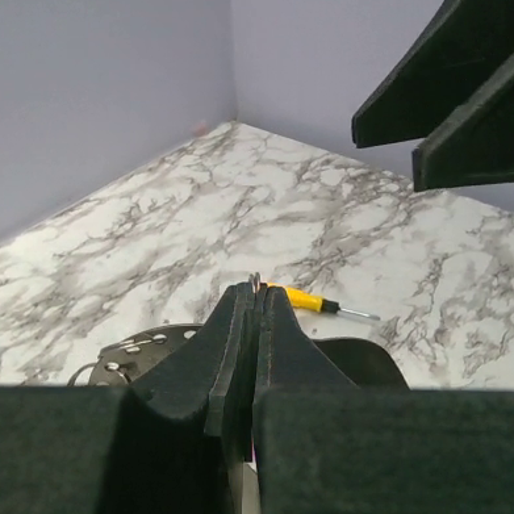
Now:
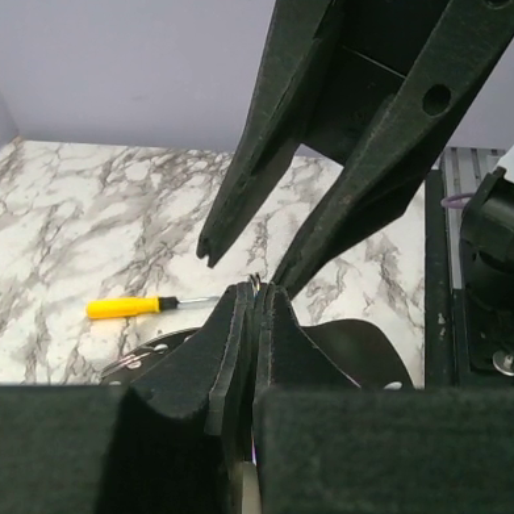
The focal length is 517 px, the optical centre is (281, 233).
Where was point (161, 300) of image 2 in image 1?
[324, 301]
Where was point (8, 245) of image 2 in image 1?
[205, 210]
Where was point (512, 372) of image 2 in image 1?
out of view
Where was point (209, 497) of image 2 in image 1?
on the gripper
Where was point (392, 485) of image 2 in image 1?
on the gripper
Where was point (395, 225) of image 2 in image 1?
out of view
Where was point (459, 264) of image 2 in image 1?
out of view
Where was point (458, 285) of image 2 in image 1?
out of view
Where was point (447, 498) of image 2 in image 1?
on the gripper
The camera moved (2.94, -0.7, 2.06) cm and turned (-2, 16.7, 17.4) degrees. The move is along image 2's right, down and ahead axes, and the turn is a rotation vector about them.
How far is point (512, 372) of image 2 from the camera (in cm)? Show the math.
Match in image 1: out of view, so can't triangulate
Estimated depth: about 47.8 cm
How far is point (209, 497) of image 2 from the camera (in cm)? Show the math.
Match in image 1: it moves with the camera, so can't triangulate
Estimated depth: about 6.4 cm
